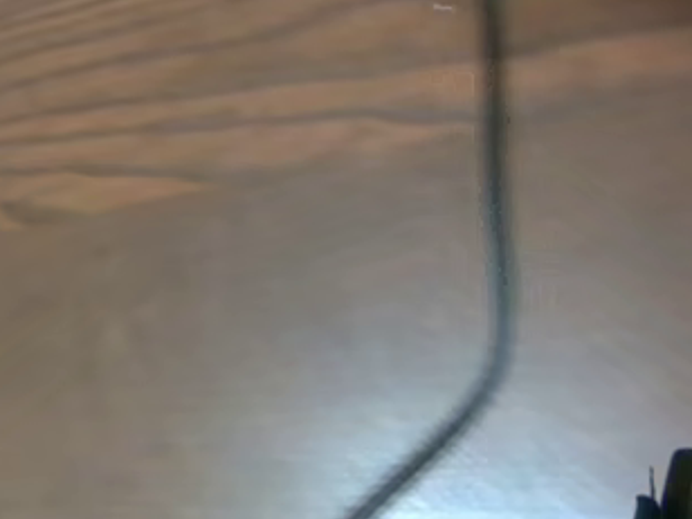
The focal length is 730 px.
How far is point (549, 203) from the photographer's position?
0.259 metres

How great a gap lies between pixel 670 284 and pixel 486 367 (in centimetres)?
6.6

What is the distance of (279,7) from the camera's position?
10.99 inches

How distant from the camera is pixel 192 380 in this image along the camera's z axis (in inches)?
11.76

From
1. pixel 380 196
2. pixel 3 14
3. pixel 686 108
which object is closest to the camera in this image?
pixel 686 108

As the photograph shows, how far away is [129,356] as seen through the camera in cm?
30.6

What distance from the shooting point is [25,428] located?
0.323 meters

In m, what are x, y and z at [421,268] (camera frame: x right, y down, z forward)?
(0.027, 0.003, 0.272)

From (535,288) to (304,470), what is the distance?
0.372ft

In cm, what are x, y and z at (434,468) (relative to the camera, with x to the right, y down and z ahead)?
(3.2, 7.8, 27.5)

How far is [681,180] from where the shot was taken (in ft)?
0.815

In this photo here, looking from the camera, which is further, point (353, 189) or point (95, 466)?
point (95, 466)

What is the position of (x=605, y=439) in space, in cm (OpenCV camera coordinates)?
(8.8, 6.2, 25.9)

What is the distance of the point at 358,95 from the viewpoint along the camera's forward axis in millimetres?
274

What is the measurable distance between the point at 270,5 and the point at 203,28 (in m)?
0.029

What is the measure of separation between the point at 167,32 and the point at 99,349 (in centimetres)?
13.8

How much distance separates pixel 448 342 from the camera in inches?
10.65

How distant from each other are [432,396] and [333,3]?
0.150 meters

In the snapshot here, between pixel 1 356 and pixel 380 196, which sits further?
pixel 1 356

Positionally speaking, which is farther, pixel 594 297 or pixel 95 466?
pixel 95 466

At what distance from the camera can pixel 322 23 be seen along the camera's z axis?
0.275 m

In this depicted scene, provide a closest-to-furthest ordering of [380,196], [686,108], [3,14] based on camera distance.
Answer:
[686,108] < [380,196] < [3,14]

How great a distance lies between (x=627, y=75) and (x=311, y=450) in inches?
6.92
